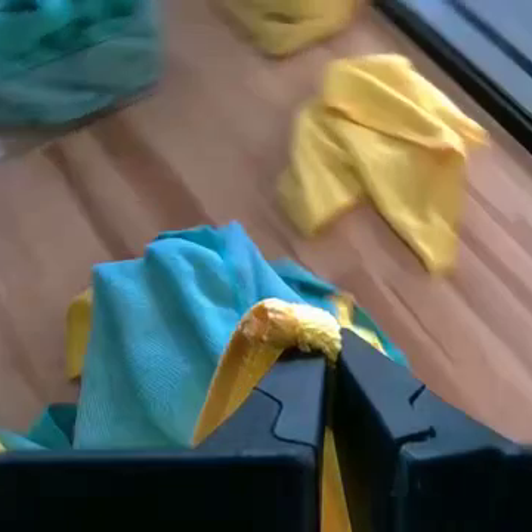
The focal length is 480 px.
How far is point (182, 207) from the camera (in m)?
0.420
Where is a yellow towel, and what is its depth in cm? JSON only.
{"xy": [383, 133], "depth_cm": 45.8}
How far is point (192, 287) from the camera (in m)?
0.318
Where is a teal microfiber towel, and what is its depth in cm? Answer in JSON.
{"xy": [21, 61], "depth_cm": 38.3}
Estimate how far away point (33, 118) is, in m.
0.421
